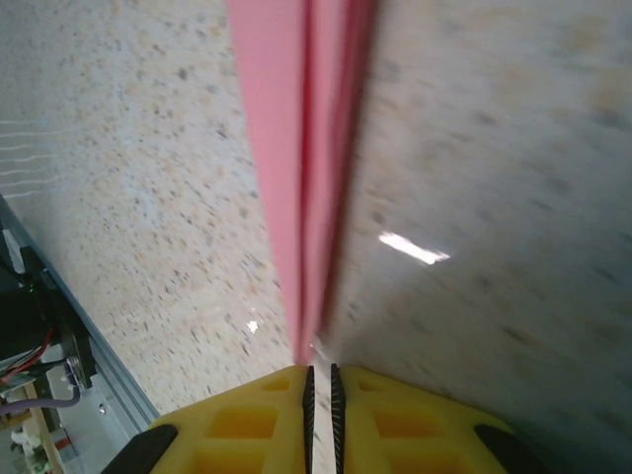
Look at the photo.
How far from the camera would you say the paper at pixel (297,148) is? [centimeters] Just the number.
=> 8.0
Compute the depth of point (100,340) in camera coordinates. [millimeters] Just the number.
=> 298
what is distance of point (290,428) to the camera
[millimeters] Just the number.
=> 62
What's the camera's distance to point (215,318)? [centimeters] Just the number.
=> 13.7
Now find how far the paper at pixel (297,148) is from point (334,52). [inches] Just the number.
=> 0.8
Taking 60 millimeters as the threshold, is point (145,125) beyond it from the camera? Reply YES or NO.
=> YES
